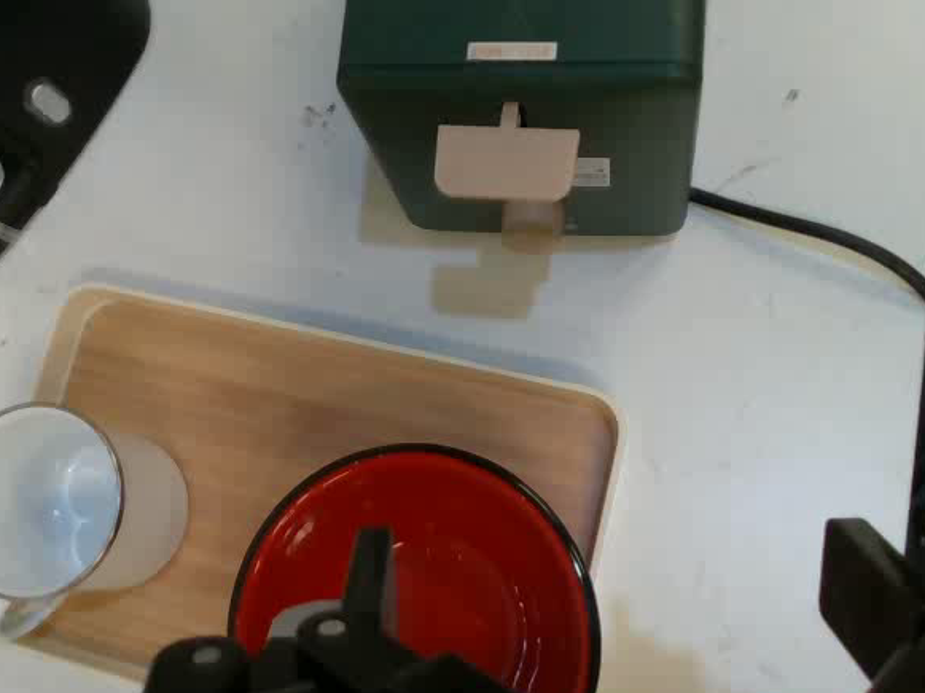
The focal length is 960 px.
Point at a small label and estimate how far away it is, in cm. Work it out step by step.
Position in the image: (480, 51)
Endpoints: (467, 51), (556, 51)
Span in pixels = 556 - 467 = 89 px
Actual span ~ 3.0 cm
Depth = focal length * actual span / span in pixels = 960 * 3.0 / 89 = 32.4 cm
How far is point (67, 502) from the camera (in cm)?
50.0
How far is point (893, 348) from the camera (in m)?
0.44
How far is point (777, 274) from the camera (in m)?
0.46
